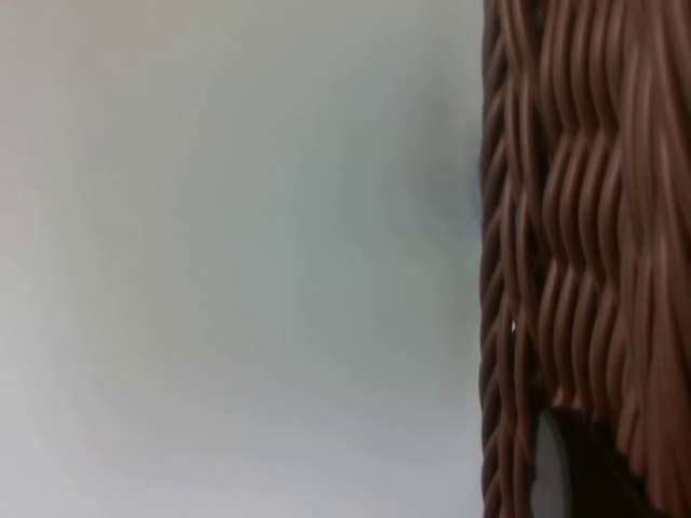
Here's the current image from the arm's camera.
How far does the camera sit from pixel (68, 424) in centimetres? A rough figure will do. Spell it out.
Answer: thirty centimetres
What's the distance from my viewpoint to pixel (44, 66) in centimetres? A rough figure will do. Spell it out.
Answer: twenty-nine centimetres
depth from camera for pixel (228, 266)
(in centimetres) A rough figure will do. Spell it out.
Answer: thirty-three centimetres
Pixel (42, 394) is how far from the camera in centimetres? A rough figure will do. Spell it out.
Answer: twenty-nine centimetres
